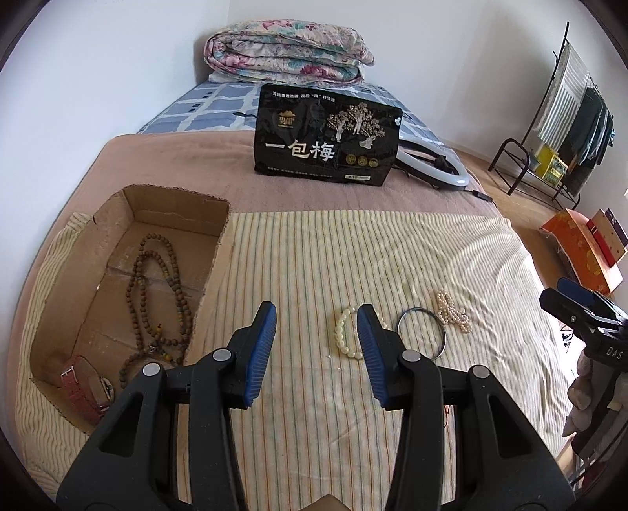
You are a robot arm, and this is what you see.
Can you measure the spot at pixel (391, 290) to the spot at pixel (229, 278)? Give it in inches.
7.5 in or so.
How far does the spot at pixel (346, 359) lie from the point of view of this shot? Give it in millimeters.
About 221 mm from the camera.
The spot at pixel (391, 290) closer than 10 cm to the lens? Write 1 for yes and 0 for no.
0
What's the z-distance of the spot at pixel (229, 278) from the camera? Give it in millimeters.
The spot at pixel (229, 278) sits about 256 mm away.
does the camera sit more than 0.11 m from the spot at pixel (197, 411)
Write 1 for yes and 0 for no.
0
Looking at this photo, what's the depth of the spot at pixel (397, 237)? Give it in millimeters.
Roughly 342 mm from the viewpoint.
